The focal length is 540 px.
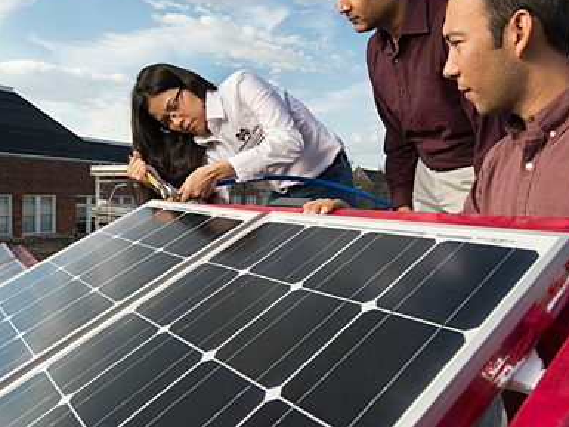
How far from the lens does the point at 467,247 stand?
1.22 meters

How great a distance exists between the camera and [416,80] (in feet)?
10.2

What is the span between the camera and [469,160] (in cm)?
308

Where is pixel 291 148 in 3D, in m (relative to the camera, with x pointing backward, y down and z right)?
(-3.63, -0.43, 0.07)

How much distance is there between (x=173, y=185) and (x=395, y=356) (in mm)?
3872

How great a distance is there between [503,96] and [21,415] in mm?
1751

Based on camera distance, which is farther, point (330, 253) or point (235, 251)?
point (235, 251)

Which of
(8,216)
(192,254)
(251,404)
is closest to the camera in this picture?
(251,404)

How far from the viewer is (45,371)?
6.09 feet

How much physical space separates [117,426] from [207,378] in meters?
0.23

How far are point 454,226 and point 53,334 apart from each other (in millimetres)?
1646

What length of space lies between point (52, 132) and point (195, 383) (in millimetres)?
41600

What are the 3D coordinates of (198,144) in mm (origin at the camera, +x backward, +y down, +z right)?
(-4314, -535, -626)

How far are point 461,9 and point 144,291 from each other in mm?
1575

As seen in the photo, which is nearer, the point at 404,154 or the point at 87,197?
the point at 404,154

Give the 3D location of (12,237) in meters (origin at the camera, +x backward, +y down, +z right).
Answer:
(-34.48, 1.39, -15.64)

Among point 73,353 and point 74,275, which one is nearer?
point 73,353

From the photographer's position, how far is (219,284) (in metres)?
1.84

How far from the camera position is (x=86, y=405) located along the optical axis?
1481 mm

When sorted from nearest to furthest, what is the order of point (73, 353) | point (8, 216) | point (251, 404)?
point (251, 404) < point (73, 353) < point (8, 216)

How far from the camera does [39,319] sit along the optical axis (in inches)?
101

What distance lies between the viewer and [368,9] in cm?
315

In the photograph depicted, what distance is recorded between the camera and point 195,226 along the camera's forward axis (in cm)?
280
